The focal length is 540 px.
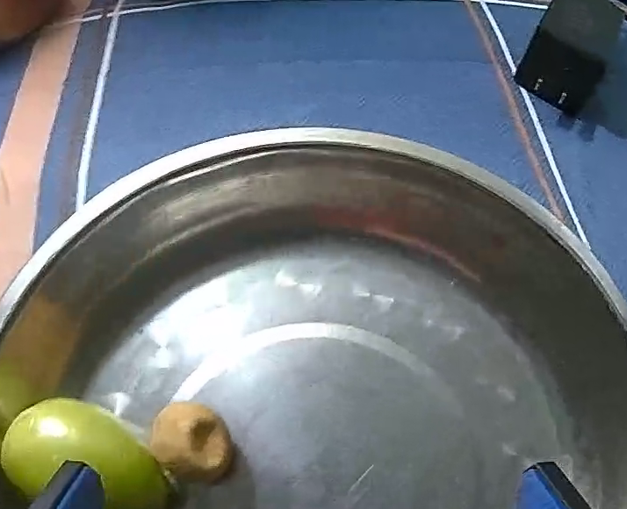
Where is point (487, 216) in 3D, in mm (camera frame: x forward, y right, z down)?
(181, 61, -14)

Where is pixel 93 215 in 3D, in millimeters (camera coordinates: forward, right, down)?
(171, -74, -14)

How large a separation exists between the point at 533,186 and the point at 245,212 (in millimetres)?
123

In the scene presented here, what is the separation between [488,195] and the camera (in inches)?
7.03

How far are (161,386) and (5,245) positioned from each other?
0.09 m

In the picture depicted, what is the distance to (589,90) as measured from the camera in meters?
0.22

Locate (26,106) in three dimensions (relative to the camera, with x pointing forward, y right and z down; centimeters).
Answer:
(22.9, -13.8, -7.6)

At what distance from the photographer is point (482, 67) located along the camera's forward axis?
251mm

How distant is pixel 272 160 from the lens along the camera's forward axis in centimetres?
18.6

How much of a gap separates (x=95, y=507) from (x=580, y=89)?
25.2 centimetres

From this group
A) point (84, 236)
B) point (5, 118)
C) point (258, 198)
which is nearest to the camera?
point (84, 236)

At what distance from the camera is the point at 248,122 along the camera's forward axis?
0.737 feet

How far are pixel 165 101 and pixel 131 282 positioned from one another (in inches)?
3.59

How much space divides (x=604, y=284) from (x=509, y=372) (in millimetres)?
46

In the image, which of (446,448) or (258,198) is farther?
(258,198)

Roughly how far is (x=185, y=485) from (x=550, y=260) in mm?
146

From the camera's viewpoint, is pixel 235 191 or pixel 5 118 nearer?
pixel 235 191

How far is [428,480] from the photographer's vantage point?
0.17 m

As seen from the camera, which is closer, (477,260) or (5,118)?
(477,260)

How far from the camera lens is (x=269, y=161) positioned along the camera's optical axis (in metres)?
0.18

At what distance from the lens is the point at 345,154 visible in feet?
0.61

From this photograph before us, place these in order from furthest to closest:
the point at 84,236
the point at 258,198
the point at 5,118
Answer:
1. the point at 5,118
2. the point at 258,198
3. the point at 84,236

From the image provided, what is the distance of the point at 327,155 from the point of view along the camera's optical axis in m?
0.19
